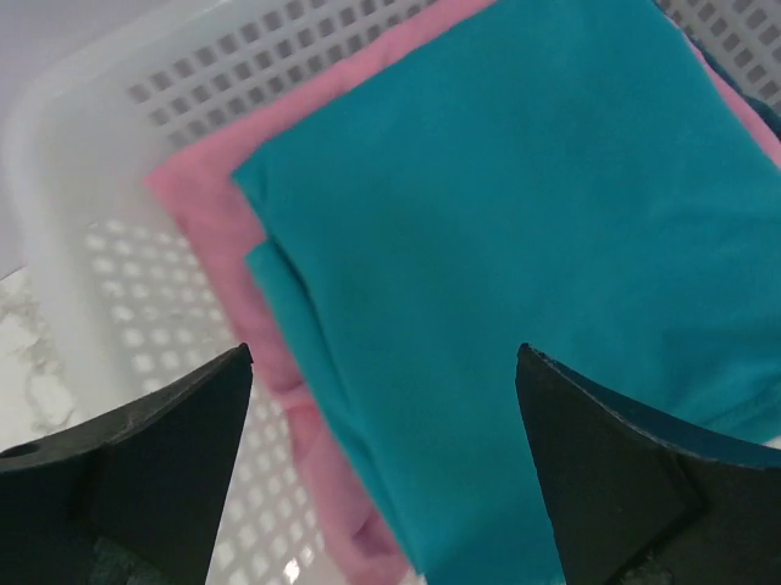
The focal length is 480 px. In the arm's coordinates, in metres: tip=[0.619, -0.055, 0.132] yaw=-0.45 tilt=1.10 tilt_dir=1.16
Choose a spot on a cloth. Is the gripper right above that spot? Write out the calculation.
Cloth: at (497, 200)
Spot straight below the gripper: (392, 370)
Error right in the image: about 0.045 m
Error up in the image: about 0.070 m
Image right, in the arm's axes = (cos(yaw), sin(yaw)) = (cos(-0.45), sin(-0.45)) = (0.900, -0.435)
Image up, in the arm's axes = (-sin(yaw), cos(yaw)) = (0.435, 0.900)
Move = error right * image right + error up * image up = 0.045 * (0.900, -0.435) + 0.070 * (0.435, 0.900) = (0.071, 0.043) m
Target = tip + move = (0.619, -0.055) + (0.071, 0.043) = (0.690, -0.012) m
Distance to move = sqrt(0.071^2 + 0.043^2) = 0.083 m
Lined up (within 0.02 m)? 0.083 >= 0.02, so no
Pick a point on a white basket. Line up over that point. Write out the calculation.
White basket: at (131, 310)
Spot straight below the gripper: (392, 370)
Error right in the image: about -0.097 m
Error up in the image: about 0.022 m
Image right, in the arm's axes = (cos(yaw), sin(yaw)) = (cos(-0.45), sin(-0.45)) = (0.900, -0.435)
Image up, in the arm's axes = (-sin(yaw), cos(yaw)) = (0.435, 0.900)
Move = error right * image right + error up * image up = -0.097 * (0.900, -0.435) + 0.022 * (0.435, 0.900) = (-0.078, 0.062) m
Target = tip + move = (0.619, -0.055) + (-0.078, 0.062) = (0.541, 0.007) m
Distance to move = sqrt((-0.078)^2 + 0.062^2) = 0.100 m
Lined up before the move (within 0.02 m)? 0.100 >= 0.02, so no
